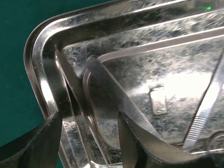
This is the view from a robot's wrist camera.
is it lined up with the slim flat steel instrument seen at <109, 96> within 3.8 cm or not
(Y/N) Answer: Y
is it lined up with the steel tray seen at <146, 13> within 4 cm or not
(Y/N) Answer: N
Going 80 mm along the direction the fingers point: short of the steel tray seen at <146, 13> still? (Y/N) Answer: N
